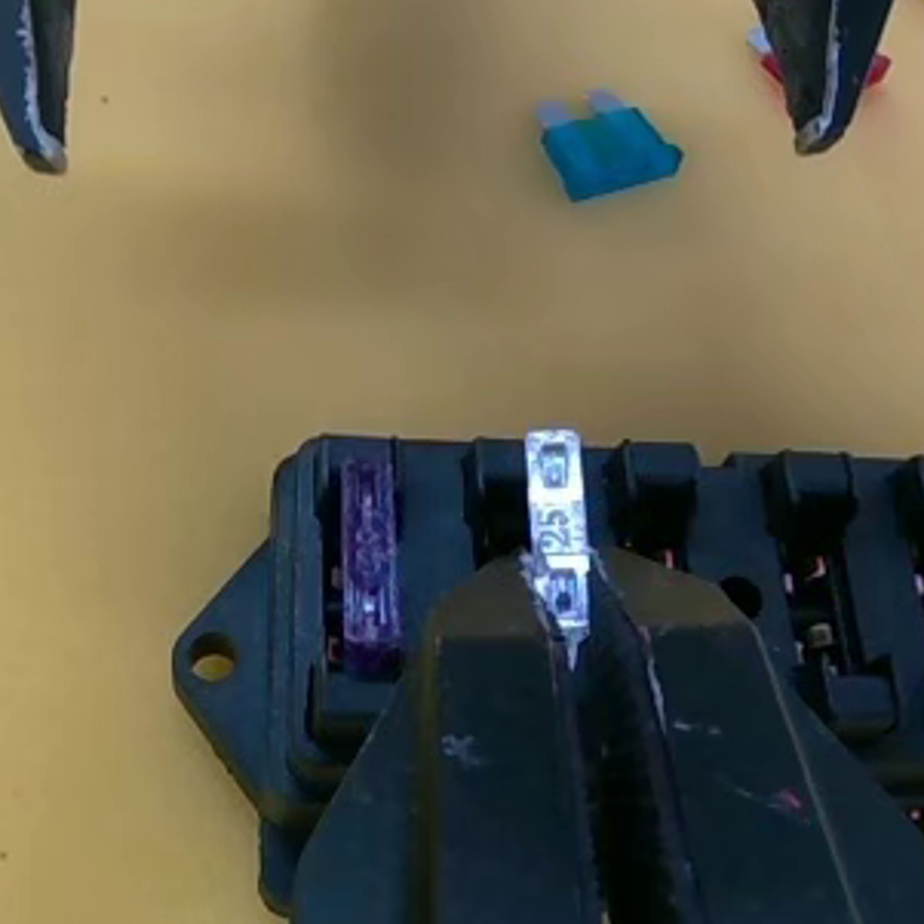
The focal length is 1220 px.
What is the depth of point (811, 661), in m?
0.127
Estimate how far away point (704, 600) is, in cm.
8.2
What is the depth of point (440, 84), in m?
0.196
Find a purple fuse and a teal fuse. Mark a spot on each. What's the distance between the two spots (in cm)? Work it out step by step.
Purple fuse: at (369, 517), depth ≈ 12.2 cm
Teal fuse: at (609, 151), depth ≈ 18.7 cm
Gap in the image plane ≈ 6.3 cm
Depth gap = 18.7 - 12.2 = 6.5 cm
Total distance = √(gap in the image plane² + depth gap²) = √(6.3² + 6.5²) = 9.1 cm
